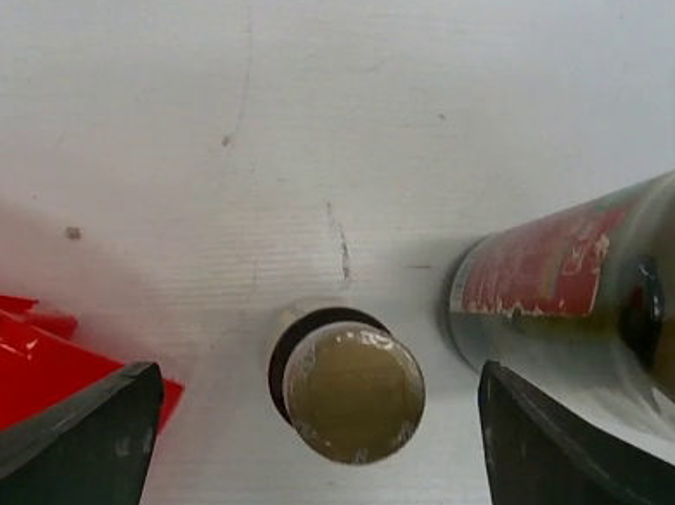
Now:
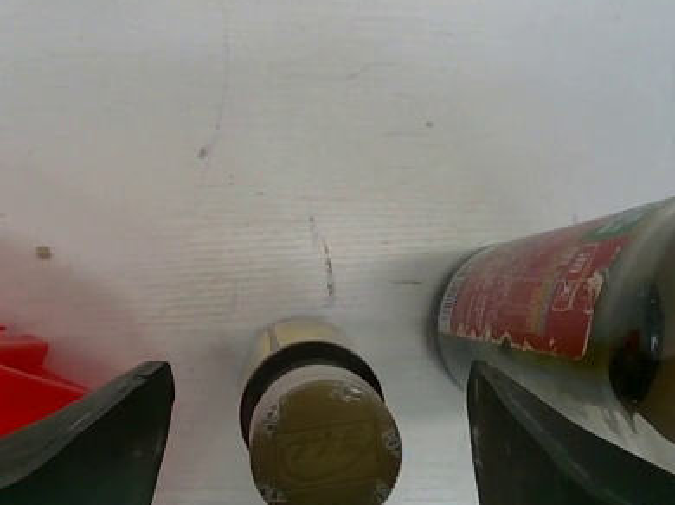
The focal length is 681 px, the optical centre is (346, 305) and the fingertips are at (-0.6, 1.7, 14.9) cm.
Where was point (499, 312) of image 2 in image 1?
[510, 283]
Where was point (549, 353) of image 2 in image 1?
[559, 314]
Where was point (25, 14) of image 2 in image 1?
[58, 7]
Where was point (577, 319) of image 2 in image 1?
[585, 279]
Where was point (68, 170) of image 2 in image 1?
[97, 155]
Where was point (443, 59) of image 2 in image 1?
[456, 55]
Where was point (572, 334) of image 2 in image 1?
[580, 294]
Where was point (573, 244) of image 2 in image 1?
[581, 216]
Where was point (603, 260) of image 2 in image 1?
[609, 225]
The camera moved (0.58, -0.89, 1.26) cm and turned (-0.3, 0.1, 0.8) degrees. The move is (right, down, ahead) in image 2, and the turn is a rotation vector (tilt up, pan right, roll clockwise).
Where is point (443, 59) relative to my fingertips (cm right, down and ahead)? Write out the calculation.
In image 1: (456, 55)
Lens distortion: small
Corrected for the turn = (456, 55) rotated by (0.3, -0.1, -0.8) degrees = (451, 50)
Shift in y = 50 − 59 = -9 px, too small to triangulate
Depth by eye ≈ 28.0 cm
Right of the camera = (x − centre x) × depth / focal length = (443 − 346) × 28.0 / 681 = 4.0 cm
Down from the camera = (y − centre y) × depth / focal length = (59 − 305) × 28.0 / 681 = -10.1 cm
Offset = (right, down, depth) − fingertips = (4.0, -10.1, 28.0) − (-0.6, 1.7, 14.9) = (4.6, -11.8, 13.1) cm
Would the fingertips close on that exact spot? no
